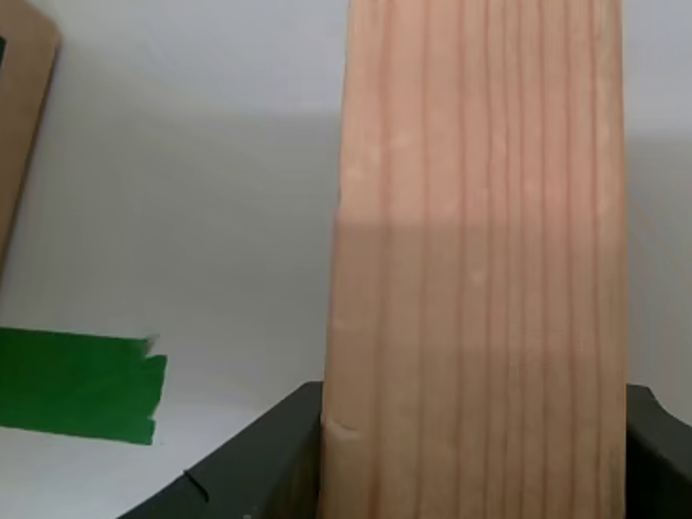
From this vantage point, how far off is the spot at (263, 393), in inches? 6.9in
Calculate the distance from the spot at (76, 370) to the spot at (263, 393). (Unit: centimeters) 5.2cm
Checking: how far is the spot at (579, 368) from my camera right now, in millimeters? 80mm
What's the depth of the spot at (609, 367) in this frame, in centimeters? 8.0cm
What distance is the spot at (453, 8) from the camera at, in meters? 0.093m
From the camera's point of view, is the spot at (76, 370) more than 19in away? no
